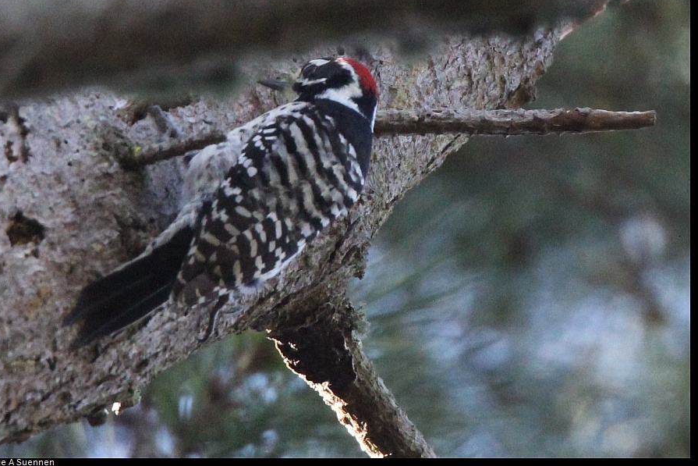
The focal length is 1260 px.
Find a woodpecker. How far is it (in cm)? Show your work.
Pixel: (248, 204)
Edge pixels: (74, 345), (377, 88)
Span in the image = sqrt((377 - 74)^2 + (345 - 88)^2) = 397 px
Real span: about 14.5 cm
Distance = focal length * real span / span in the image = 1260 * 14.5 / 397 = 46.0 cm
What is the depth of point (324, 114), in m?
0.50
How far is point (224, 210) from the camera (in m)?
0.45
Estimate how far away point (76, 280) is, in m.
0.40
